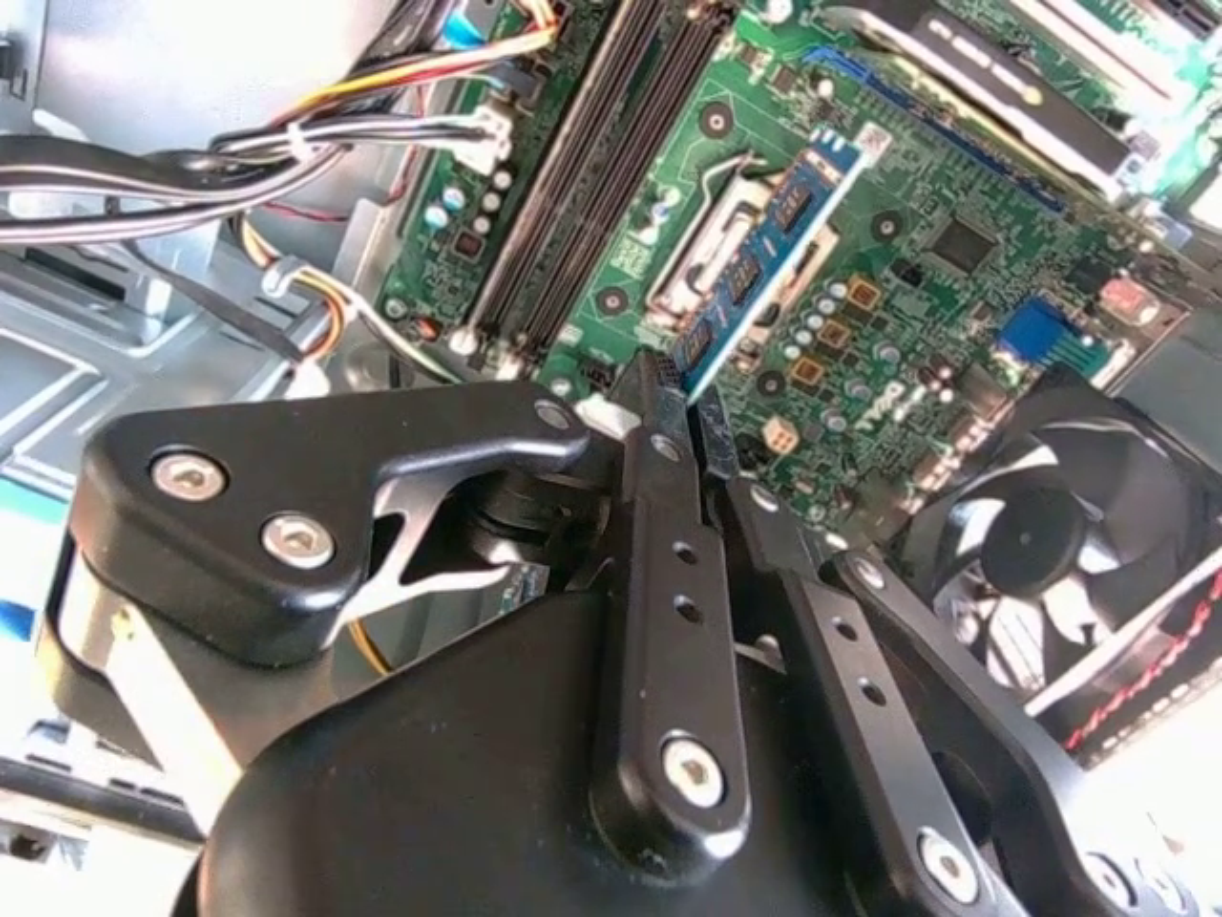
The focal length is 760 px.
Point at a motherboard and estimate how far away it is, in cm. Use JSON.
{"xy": [871, 211], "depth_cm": 27.7}
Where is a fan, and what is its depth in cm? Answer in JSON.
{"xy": [1079, 514], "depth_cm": 22.3}
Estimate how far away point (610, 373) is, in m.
0.312
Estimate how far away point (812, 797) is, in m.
0.077
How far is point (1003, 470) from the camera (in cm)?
26.4
